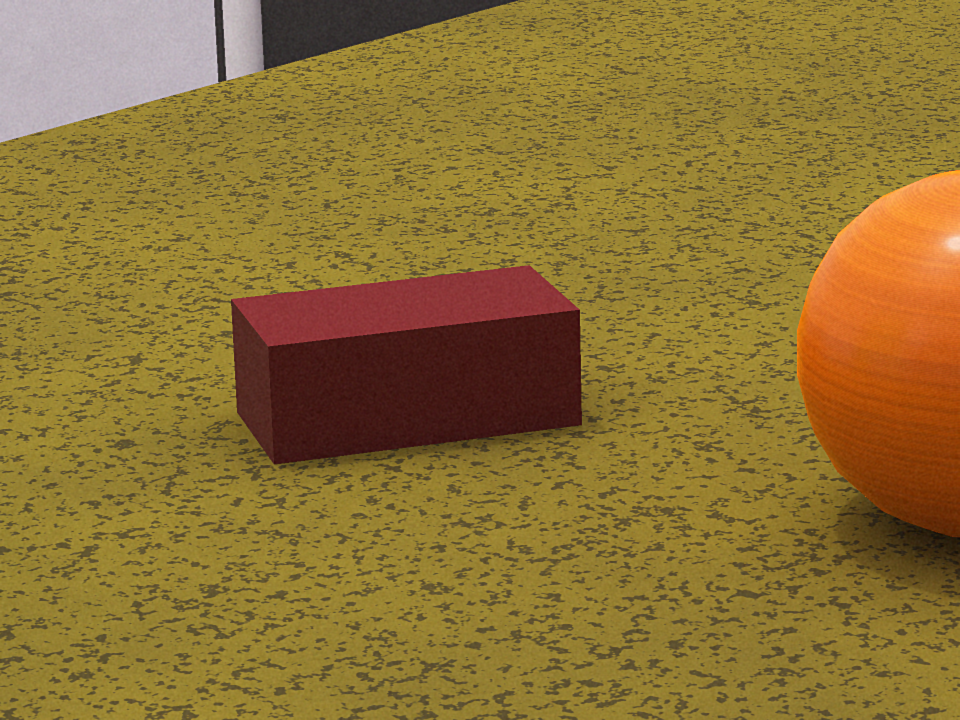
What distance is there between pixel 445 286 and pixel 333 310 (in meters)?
0.026

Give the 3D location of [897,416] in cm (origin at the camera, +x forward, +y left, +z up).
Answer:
(54.9, -7.2, -1.0)

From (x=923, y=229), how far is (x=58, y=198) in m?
0.321

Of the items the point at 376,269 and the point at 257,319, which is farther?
the point at 376,269

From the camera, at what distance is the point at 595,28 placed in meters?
0.988

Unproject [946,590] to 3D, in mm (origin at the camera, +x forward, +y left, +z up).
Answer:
(555, -81, -40)

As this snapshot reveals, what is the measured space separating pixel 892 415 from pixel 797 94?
1.183 feet

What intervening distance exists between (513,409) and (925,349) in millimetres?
115

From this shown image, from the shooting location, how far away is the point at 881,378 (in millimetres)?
550

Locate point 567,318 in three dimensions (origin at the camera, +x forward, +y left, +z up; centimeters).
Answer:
(63.3, -1.7, 0.8)

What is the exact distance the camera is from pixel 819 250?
753 mm

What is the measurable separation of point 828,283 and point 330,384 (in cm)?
10.9

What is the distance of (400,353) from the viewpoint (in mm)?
625

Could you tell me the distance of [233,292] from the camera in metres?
0.734

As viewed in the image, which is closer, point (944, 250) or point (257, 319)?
point (944, 250)

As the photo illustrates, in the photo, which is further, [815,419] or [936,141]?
[936,141]

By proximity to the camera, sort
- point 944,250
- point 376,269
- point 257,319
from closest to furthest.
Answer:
point 944,250 → point 257,319 → point 376,269

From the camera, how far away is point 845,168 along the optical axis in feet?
2.700

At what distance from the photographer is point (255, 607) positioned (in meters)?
0.556

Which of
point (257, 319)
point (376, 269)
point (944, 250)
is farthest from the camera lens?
point (376, 269)

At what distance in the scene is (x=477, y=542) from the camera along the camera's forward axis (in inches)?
22.94

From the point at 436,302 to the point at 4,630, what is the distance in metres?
0.130

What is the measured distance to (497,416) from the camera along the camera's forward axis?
2.084 ft
